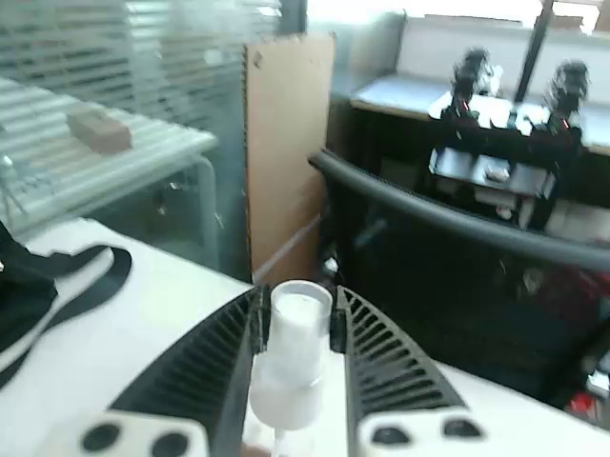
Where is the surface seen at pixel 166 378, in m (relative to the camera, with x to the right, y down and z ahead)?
(-0.028, 0.033, 0.092)

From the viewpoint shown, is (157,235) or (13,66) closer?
(13,66)

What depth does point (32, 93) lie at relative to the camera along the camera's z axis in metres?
0.696

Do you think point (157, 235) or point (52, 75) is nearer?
point (52, 75)

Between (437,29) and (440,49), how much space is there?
88mm

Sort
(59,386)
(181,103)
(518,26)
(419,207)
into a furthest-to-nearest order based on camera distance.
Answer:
(518,26) > (181,103) > (419,207) > (59,386)

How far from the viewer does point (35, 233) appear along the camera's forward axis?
70.0 centimetres

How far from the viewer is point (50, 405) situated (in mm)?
455

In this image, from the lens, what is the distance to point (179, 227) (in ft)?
3.561

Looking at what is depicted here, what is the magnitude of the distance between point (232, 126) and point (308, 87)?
0.810 ft

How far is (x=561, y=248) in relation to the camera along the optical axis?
590 millimetres

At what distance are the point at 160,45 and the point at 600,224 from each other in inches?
65.80

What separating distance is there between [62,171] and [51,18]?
0.249 metres

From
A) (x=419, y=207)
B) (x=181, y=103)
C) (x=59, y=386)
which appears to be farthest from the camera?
(x=181, y=103)

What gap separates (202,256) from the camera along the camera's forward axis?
120.0 cm

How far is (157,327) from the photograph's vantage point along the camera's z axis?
553 mm

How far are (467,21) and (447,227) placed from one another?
5.313 feet

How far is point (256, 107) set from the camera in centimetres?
101.9

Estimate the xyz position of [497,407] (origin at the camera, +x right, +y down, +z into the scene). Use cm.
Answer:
(22.5, 20.9, 49.4)

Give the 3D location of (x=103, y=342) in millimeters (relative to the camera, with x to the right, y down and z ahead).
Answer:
(-239, 145, 530)

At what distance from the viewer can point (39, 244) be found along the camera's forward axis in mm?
674

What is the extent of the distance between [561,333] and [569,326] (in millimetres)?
20

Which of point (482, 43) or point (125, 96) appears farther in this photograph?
point (482, 43)
